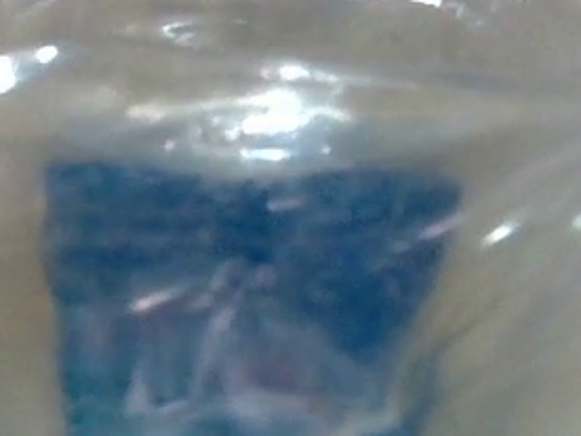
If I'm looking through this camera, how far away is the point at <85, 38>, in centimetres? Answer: Around 8.6 centimetres
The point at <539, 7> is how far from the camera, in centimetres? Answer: Around 8.2 centimetres
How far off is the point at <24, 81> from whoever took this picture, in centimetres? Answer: Around 8.6 centimetres
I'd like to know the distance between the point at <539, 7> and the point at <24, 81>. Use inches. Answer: Around 2.1 inches
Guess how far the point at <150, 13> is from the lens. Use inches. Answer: Around 3.4 inches
